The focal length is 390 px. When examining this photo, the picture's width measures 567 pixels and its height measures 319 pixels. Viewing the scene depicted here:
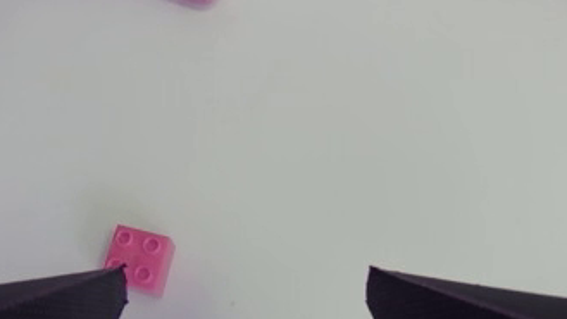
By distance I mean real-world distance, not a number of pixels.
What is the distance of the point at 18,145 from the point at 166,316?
0.164 meters

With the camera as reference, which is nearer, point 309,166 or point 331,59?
point 309,166

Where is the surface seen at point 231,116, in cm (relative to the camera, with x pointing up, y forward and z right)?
(2.9, 26.1, -3.4)

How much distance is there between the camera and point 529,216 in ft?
0.817

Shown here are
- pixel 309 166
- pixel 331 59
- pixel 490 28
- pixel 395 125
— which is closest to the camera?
pixel 309 166

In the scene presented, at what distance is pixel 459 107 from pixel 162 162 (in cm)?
22.5

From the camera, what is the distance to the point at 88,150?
0.782ft

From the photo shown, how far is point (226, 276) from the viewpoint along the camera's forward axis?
0.690 feet

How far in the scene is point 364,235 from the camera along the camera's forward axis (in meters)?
0.230

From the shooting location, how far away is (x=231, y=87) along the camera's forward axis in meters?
0.273

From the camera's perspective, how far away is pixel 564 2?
0.416m

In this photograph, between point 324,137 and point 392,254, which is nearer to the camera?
point 392,254

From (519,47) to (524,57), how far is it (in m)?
0.014

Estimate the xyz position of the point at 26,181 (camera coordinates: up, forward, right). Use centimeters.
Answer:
(-1.4, 22.2, -17.1)

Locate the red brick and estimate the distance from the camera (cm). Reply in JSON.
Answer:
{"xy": [140, 261], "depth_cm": 18.9}

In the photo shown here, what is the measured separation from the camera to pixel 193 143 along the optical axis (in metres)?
0.248

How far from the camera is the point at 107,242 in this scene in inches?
8.32

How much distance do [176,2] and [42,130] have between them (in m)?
0.155
